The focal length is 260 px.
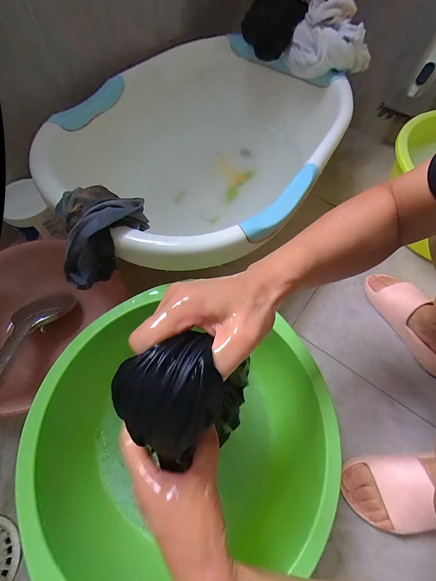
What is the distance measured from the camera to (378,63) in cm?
75.7

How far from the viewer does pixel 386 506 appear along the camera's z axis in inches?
16.04

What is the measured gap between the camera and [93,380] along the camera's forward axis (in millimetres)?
382

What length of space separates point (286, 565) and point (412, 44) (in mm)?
1243

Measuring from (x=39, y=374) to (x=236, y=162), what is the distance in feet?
2.264

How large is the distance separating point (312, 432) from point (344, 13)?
33.97 inches

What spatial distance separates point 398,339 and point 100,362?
23.27 inches

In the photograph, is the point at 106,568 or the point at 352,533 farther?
the point at 352,533

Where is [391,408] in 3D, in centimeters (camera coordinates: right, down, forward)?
(33.2, 22.8, 50.6)

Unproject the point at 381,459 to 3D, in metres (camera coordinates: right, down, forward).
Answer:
(0.273, 0.282, 0.439)

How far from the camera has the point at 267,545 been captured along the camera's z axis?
33.6 centimetres

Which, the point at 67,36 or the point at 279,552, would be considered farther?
the point at 67,36

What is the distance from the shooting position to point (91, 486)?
0.330 meters

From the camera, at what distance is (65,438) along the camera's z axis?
0.337 m

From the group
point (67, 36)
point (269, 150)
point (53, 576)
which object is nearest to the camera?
point (53, 576)

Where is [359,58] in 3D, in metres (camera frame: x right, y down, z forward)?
(0.345, -0.563, 0.640)

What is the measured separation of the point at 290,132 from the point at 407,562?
994mm

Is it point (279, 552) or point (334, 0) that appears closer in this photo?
point (279, 552)

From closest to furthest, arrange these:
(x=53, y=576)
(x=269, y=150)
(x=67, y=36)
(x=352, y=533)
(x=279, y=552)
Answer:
1. (x=53, y=576)
2. (x=279, y=552)
3. (x=352, y=533)
4. (x=67, y=36)
5. (x=269, y=150)

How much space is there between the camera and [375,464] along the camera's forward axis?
0.432 metres

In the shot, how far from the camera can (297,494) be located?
0.369 meters

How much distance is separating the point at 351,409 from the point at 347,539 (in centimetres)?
19.1

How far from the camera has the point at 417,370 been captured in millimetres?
547
